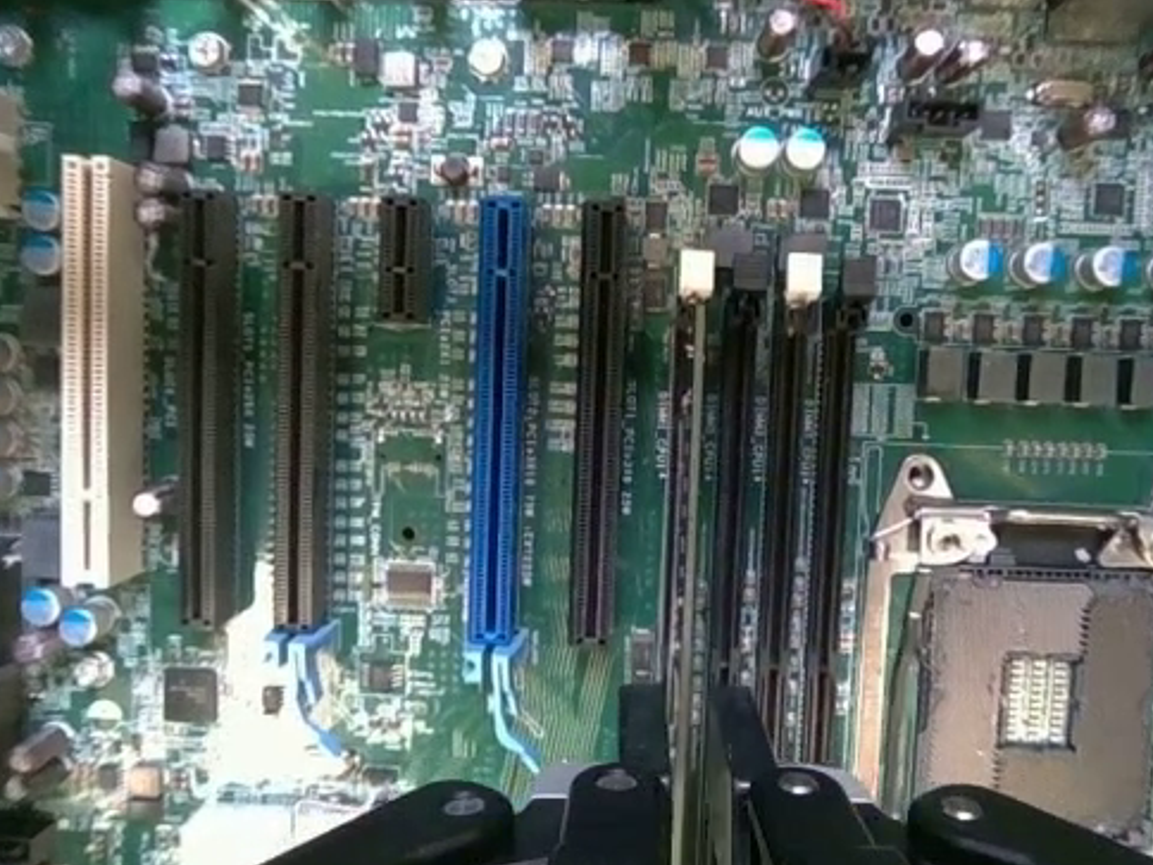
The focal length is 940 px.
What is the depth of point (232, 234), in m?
0.193
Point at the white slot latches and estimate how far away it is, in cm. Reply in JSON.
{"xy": [694, 275], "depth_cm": 17.5}
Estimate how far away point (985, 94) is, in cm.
19.0
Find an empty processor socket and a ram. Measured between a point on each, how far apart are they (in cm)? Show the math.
Empty processor socket: at (1039, 694), depth: about 19.6 cm
Ram: at (692, 563), depth: about 19.4 cm
Offset in the image plane: about 7.9 cm
Depth offset = 19.6 - 19.4 = 0.2 cm
Distance = sqrt(offset in the image plane^2 + depth offset^2) = sqrt(7.9^2 + 0.2^2) = 7.9 cm
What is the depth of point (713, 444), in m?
0.195
